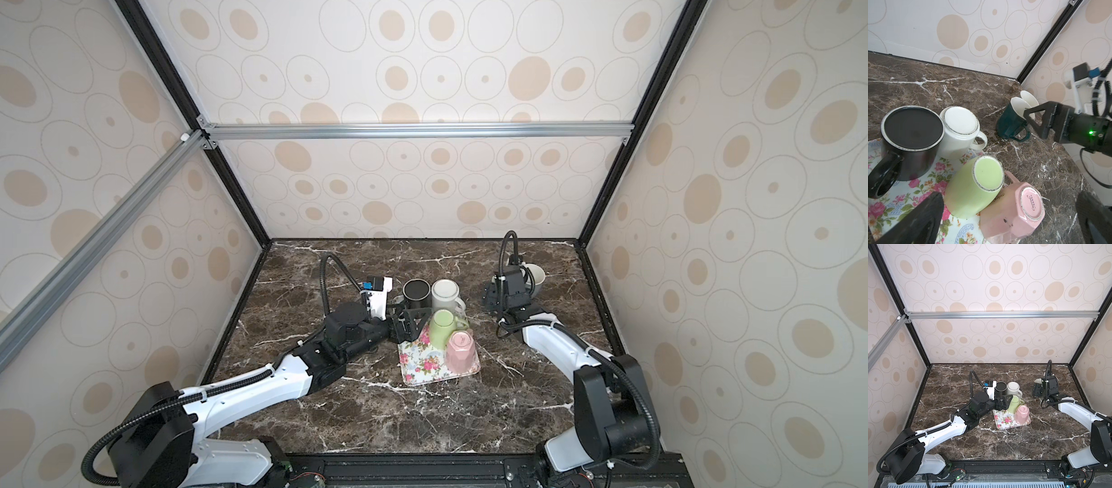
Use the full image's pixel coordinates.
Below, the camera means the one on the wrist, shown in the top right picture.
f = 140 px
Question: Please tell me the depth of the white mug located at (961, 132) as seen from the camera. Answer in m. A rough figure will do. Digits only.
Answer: 0.26

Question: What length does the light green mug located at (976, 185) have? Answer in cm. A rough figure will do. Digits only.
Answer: 12

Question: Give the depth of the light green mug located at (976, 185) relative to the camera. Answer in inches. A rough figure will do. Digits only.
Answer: 8

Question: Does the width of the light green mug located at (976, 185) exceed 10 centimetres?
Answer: No

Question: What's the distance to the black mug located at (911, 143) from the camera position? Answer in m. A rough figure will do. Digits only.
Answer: 0.19

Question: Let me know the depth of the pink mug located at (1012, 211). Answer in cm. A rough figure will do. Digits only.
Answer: 21

